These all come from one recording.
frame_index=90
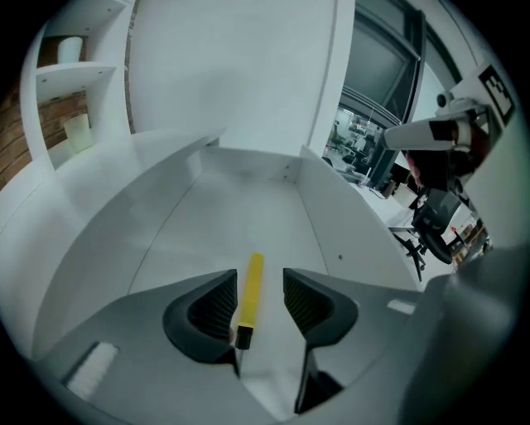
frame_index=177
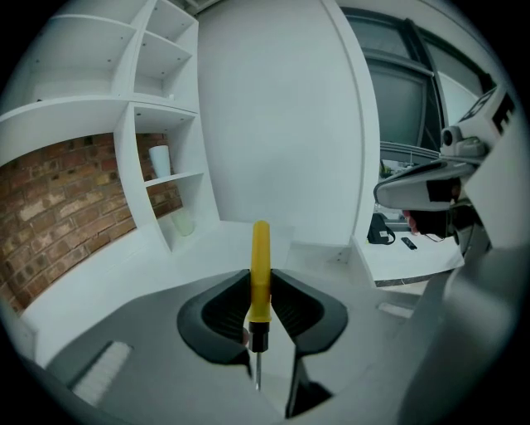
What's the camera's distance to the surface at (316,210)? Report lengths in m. Its depth is about 0.751 meters.
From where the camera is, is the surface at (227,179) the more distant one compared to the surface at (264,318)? Yes
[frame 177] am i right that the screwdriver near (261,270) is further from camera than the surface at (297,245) No
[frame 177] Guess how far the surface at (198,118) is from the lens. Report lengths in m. I'd say 0.425 meters.
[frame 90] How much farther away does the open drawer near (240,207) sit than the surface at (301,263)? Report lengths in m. Just about 0.075 meters.
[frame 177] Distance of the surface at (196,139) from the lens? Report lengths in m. 0.449 meters, roughly.
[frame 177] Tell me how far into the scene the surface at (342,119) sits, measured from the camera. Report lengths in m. The camera is 0.509 meters from the surface at (342,119).
